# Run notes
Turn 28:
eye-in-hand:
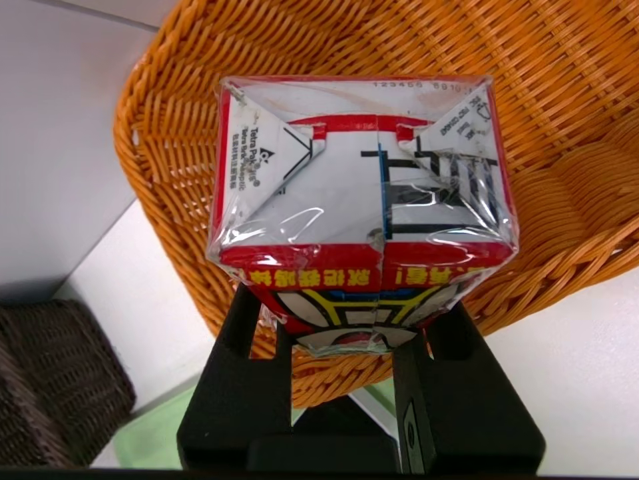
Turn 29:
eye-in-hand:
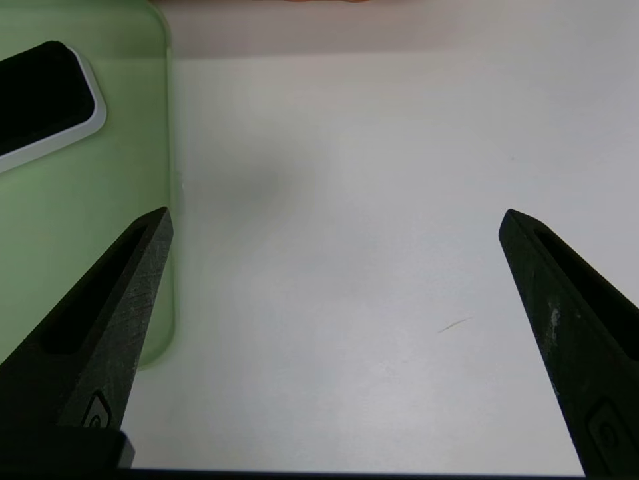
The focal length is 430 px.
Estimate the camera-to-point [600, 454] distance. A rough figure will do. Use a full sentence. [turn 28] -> Looking through the camera, point [600, 454] is about 9 inches away.
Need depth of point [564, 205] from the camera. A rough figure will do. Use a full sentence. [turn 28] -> Looking through the camera, point [564, 205] is about 7 inches away.
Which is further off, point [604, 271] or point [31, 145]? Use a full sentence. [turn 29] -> For point [604, 271] versus point [31, 145], the deeper object is point [604, 271].
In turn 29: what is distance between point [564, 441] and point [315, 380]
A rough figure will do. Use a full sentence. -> Point [315, 380] lies at a distance from point [564, 441] of about 7 inches.
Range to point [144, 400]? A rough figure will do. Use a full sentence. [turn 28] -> Looking through the camera, point [144, 400] is about 17 inches away.
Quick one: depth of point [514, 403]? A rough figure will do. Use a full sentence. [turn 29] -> From the lens, point [514, 403] is about 13 inches away.
